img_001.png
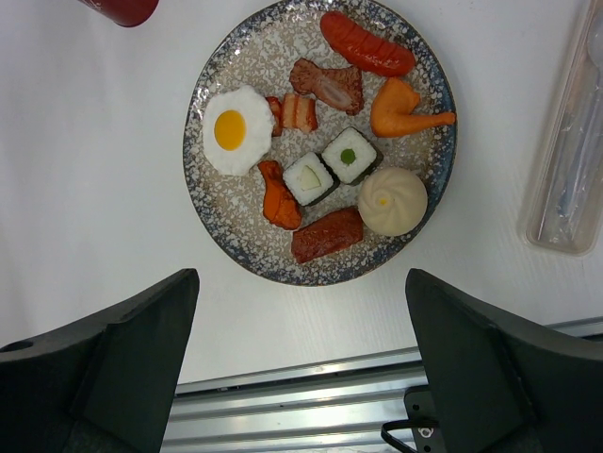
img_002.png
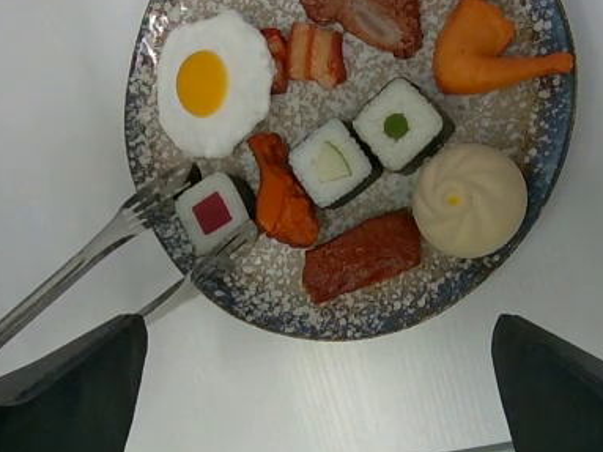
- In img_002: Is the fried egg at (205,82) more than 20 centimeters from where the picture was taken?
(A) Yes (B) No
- (A) Yes
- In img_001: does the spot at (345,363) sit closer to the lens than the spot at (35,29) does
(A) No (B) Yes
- (B) Yes
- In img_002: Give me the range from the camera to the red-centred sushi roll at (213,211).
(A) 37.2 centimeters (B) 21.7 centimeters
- (A) 37.2 centimeters
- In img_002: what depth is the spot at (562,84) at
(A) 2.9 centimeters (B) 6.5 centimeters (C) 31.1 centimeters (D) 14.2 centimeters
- (C) 31.1 centimeters
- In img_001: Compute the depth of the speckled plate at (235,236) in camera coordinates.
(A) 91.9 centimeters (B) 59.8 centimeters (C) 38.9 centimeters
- (C) 38.9 centimeters
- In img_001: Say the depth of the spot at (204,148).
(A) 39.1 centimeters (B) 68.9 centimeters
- (A) 39.1 centimeters
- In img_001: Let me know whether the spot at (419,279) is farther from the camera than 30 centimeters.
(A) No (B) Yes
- (A) No
